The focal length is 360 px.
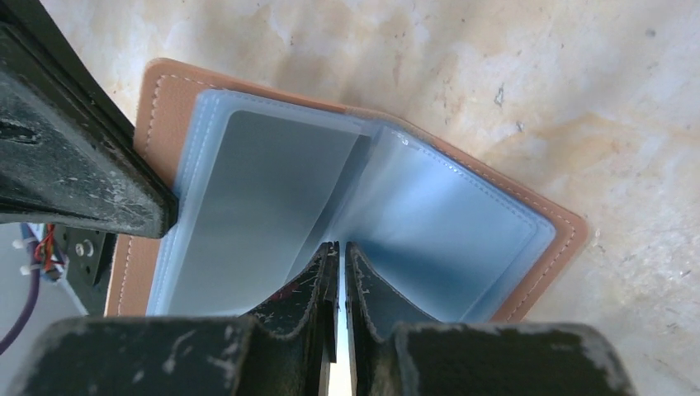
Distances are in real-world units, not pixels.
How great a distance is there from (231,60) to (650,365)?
0.20 m

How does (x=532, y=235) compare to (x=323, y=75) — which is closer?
(x=532, y=235)

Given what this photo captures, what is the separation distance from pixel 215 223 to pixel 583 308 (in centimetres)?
12.4

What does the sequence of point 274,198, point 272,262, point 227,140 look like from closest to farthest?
point 227,140 → point 274,198 → point 272,262

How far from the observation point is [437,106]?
0.422 feet

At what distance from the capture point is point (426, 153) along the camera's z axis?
0.13 meters

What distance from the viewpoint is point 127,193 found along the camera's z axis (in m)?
0.10

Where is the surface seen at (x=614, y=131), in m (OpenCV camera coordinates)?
(0.077, -0.020, 0.103)

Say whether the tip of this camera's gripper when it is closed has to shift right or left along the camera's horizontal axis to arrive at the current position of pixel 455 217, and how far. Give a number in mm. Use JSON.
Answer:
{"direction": "right", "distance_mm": 42}

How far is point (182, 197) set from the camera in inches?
4.38

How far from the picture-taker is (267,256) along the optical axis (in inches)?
5.84

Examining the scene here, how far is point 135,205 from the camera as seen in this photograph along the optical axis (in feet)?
0.32

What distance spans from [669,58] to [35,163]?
0.551 ft

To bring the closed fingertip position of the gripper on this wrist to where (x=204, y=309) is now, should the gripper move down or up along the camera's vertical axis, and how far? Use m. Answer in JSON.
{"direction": "down", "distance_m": 0.024}

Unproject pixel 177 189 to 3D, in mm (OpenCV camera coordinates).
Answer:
(-53, -3, 110)

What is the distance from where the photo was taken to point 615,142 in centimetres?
10.3

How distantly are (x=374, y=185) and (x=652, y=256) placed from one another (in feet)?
0.30

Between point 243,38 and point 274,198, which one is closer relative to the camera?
point 274,198

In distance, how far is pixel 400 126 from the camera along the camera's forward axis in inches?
5.39

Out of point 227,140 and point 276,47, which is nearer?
point 227,140

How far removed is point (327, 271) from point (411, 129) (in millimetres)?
62

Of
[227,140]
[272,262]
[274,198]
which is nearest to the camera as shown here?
[227,140]

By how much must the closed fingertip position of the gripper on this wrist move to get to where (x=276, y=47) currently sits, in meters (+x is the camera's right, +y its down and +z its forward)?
(-0.030, -0.090, 0.013)

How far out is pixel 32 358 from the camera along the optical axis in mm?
32

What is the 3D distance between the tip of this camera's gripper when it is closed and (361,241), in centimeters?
1.0

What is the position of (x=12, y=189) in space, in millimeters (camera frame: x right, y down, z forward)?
(-89, -3, 93)

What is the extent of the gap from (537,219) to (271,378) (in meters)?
0.10
